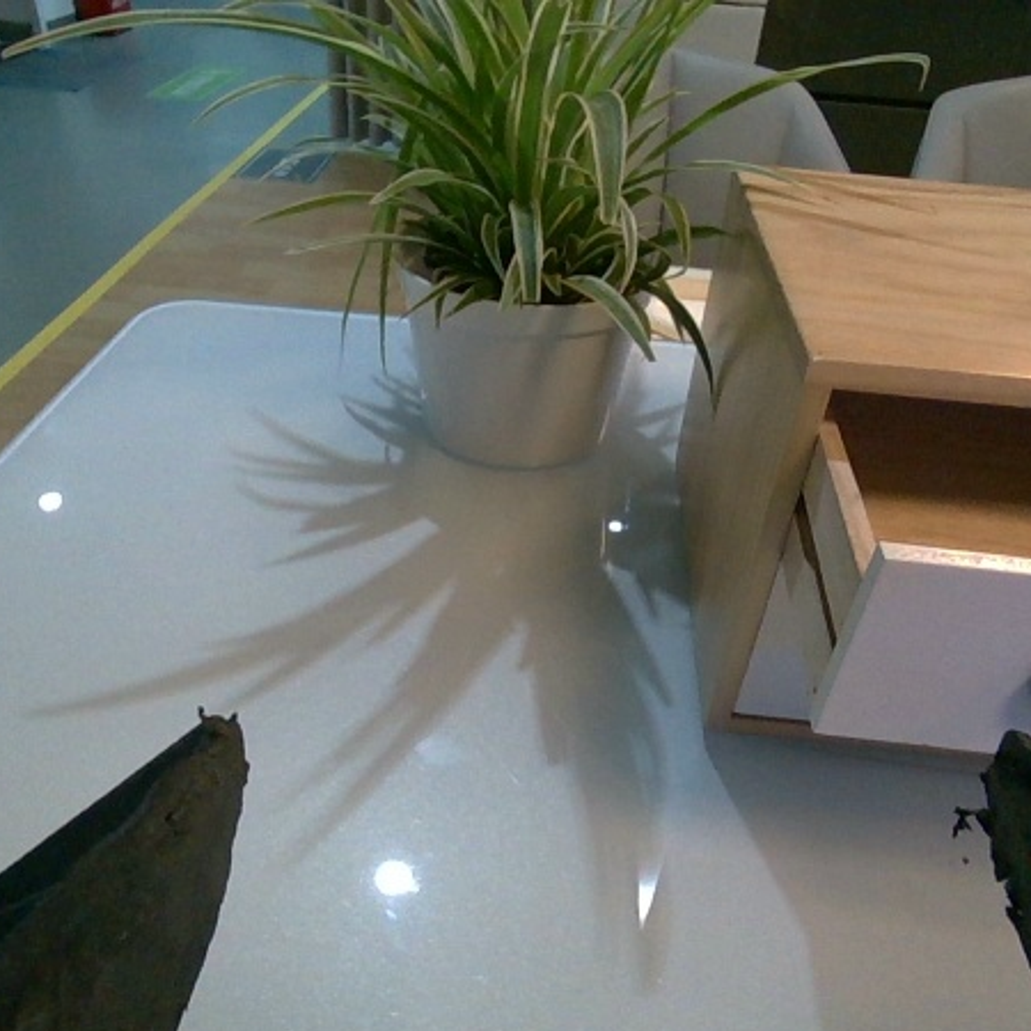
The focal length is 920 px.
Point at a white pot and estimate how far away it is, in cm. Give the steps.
Location: (516, 379)
Edge pixels: (422, 386), (617, 386)
Apparent span = 617 - 422 = 195 px
Actual span ≈ 13.4 cm
Distance = focal length · actual span / apparent span = 920 · 13.4 / 195 = 63.2 cm
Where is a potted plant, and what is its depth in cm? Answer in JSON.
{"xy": [523, 113], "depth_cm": 49.5}
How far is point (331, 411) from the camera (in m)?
0.708
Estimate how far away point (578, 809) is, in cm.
42.6
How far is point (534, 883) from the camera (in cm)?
39.5
